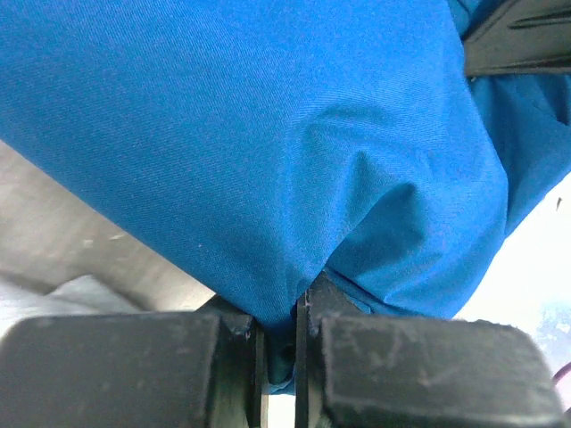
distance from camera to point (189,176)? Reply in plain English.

Around 8.7 centimeters.

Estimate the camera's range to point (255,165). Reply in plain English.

9.0 centimeters or so.

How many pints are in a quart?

There are 2 pints in a quart.

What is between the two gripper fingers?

A blue cloth is between the two gripper fingers.

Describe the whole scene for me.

A bright blue cloth fills much of the view, with its lower part pinched between two dark gripper fingers at the bottom. Behind it are a blurry grey-brown surface on the left and a bright white area on the right. Part of a dark object shows at the top right.

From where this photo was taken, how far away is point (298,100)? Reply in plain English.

I'd say 9.5 centimeters.

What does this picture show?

It shows a close-up of a gripper holding a piece of blue fabric.

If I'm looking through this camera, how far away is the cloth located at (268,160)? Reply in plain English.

Around 9.1 centimeters.

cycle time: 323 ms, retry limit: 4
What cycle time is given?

The cycle time given is 323 ms.

